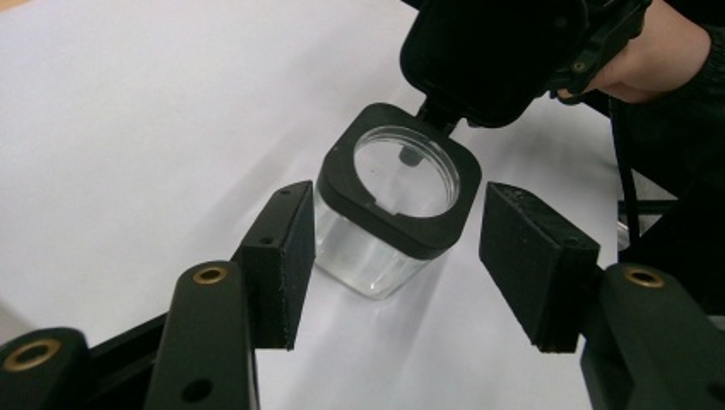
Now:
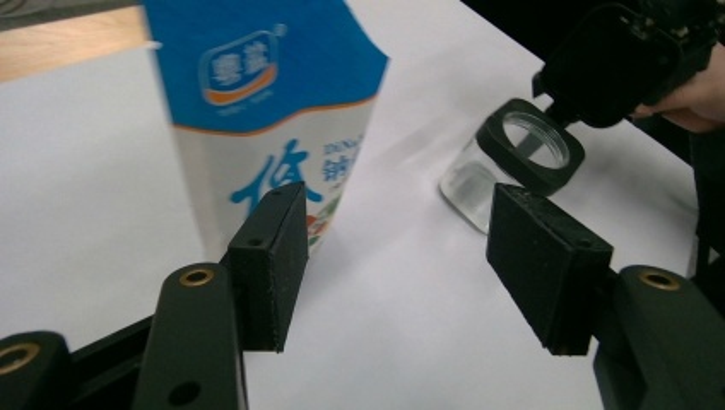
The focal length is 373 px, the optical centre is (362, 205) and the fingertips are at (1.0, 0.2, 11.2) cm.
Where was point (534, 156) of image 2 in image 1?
[413, 189]
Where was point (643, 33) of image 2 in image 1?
out of view
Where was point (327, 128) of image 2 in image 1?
out of view
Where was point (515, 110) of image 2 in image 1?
[372, 127]
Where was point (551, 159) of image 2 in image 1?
[438, 187]
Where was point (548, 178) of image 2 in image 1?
[429, 237]
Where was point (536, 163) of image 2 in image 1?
[408, 214]
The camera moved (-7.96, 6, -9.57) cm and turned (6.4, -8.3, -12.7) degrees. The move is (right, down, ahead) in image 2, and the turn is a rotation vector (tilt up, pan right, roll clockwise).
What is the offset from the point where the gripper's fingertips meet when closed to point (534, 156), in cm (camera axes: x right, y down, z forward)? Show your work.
Match in image 1: (413, 189)
Lens distortion: small
Without the rotation = (413, 189) rotated by (-6.4, 8.3, 12.7) degrees = (467, 249)
Parallax in y = 249 - 156 = 93 px
Pixels from centre = 249 - 205 = 44 px
Depth = (focal length · move down - pixels from centre · move ahead) / parallax = (373 · 6 - 44 · (-9.57)) / 93 = (2238 - (-421.08)) / 93 = 2659.08 / 93 = 28.6 cm
Right of the camera = (x - centre x) · depth / focal length = (534 - 362) · 28.6 / 373 = 13.2 cm
Down from the camera = (y - centre y) · depth / focal length = (156 - 205) · 28.6 / 373 = -3.8 cm
From the fingertips = (right, down, depth) - fingertips = (13.2, -3.8, 28.6) - (1.0, 0.2, 11.2) = (12.2, -4.0, 17.4) cm
Is that point where the fingertips would close? no
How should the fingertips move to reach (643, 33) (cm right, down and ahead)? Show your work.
Match in image 1: out of view, so can't triangulate
Depth ≈ 25.7 cm
Right of the camera ≈ 19.6 cm
Down from the camera ≈ -12.0 cm
From the fingertips = (right, down, depth) - fingertips = (19.6, -12.0, 25.7) - (1.0, 0.2, 11.2) = (18.6, -12.2, 14.5) cm
Is that point where the fingertips would close? no
